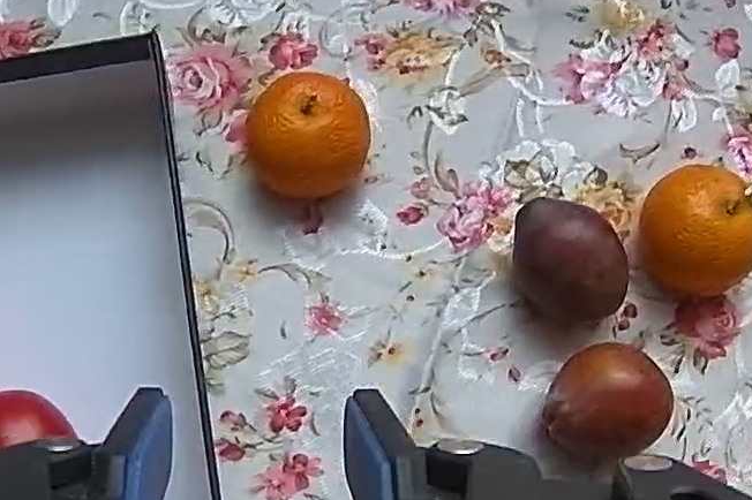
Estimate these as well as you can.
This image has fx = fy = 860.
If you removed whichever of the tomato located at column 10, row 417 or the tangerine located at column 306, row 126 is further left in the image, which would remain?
The tangerine.
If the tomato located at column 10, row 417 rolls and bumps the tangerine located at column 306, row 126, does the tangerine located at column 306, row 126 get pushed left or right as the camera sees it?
Right.
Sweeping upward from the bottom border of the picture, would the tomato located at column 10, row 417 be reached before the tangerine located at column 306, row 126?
Yes.
